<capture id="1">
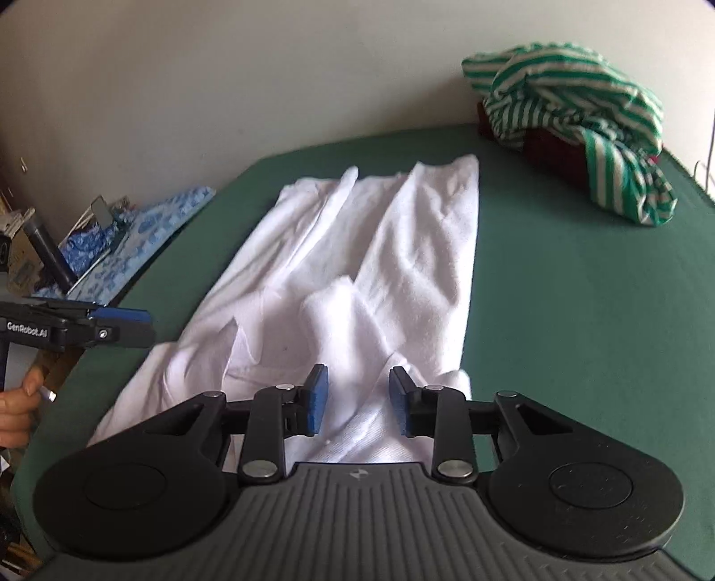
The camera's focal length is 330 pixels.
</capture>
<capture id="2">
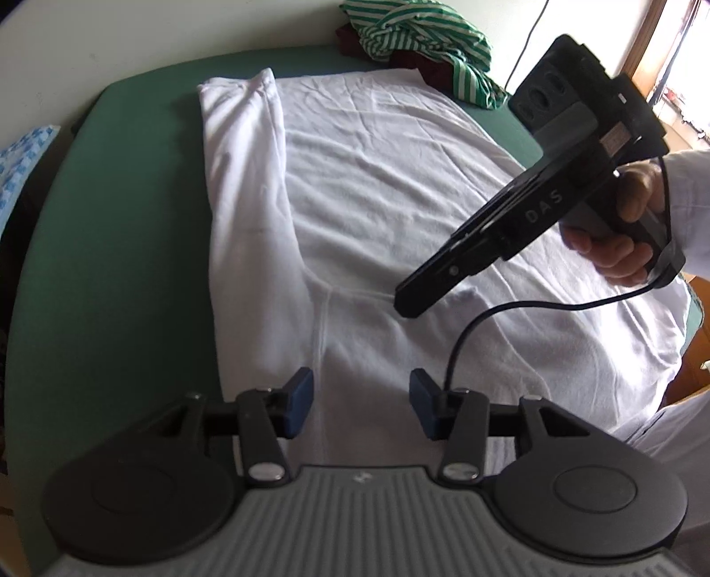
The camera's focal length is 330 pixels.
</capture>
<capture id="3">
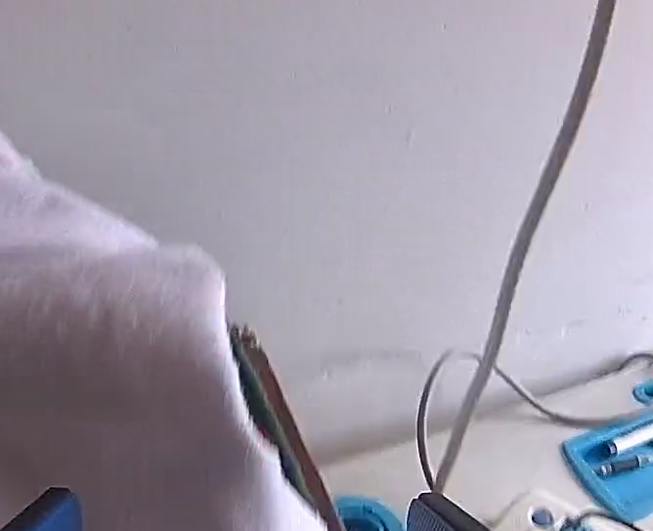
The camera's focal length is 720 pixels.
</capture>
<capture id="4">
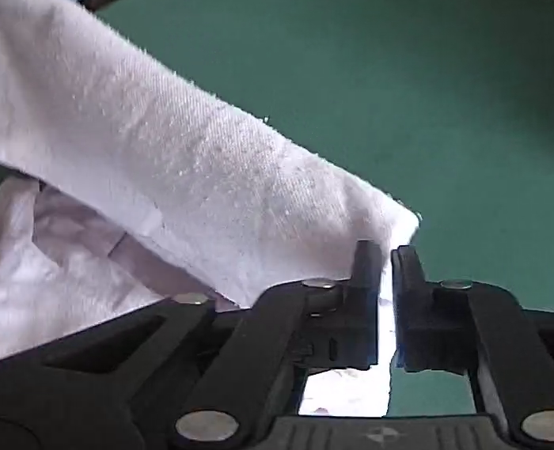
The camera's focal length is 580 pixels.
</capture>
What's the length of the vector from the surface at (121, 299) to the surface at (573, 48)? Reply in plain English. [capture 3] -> Going straight from the surface at (121, 299) to the surface at (573, 48) covers 40.2 cm.
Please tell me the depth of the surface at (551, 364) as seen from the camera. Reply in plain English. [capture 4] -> The surface at (551, 364) appears at a camera distance of 6.8 cm.
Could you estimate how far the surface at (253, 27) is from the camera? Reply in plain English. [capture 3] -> The surface at (253, 27) is at a depth of 37.4 cm.
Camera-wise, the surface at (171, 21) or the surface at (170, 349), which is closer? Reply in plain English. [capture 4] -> Depth-wise, of the surface at (171, 21) and the surface at (170, 349), the nearer is the surface at (170, 349).
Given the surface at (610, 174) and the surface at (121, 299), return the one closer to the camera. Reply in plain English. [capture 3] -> Between the surface at (610, 174) and the surface at (121, 299), the lens is nearest to the surface at (121, 299).
